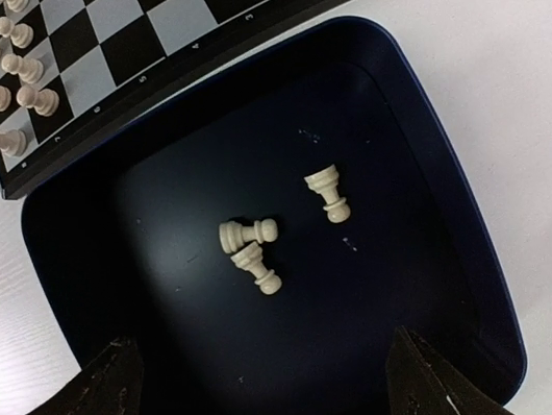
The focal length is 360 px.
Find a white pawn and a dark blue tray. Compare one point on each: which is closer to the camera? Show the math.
White pawn: pixel (323, 182), depth ≈ 16.7 cm
Dark blue tray: pixel (122, 227), depth ≈ 19.2 cm
Compare the depths: 16.7 < 19.2
Closer: white pawn
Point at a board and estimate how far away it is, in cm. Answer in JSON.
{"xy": [139, 8], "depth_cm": 18.1}
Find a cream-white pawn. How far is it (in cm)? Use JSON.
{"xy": [247, 259], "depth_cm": 17.0}
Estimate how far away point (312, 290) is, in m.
0.179
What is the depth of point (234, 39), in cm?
17.5
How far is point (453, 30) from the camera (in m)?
0.176
